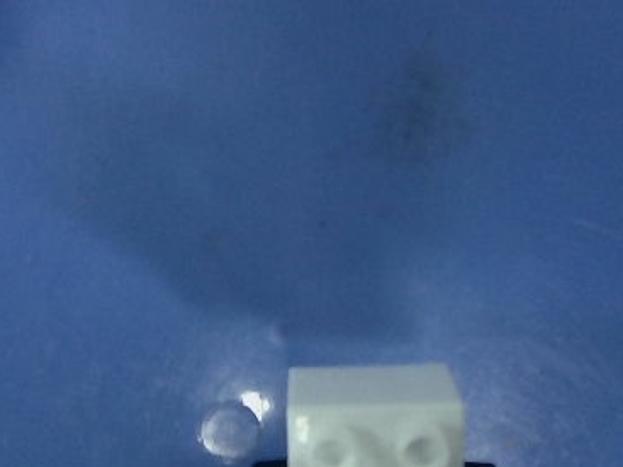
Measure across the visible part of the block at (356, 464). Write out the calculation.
True span: about 3.2 cm
Opposite edges: (289, 466), (462, 463)
Span in pixels = sqrt((462 - 289)^2 + (466 - 463)^2) = 173 px
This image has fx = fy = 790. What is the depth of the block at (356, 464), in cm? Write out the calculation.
Depth = focal length * true span / span in pixels = 790 * 3.2 / 173 = 14.6 cm
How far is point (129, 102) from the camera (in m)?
0.194
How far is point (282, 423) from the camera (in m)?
0.199
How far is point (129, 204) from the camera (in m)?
0.196
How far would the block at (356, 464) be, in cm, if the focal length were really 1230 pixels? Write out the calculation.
Depth = focal length * true span / span in pixels = 1230 * 3.2 / 173 = 22.8 cm
